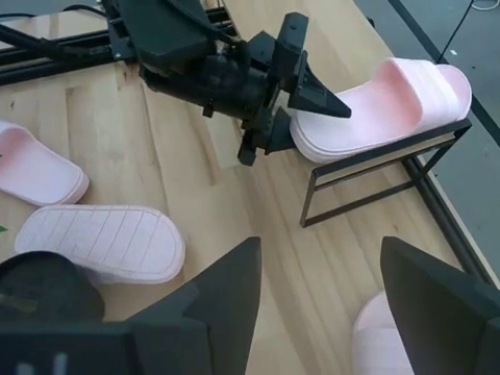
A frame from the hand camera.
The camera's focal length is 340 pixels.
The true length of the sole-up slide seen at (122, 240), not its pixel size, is 222 mm.
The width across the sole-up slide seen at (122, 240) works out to 102 mm.
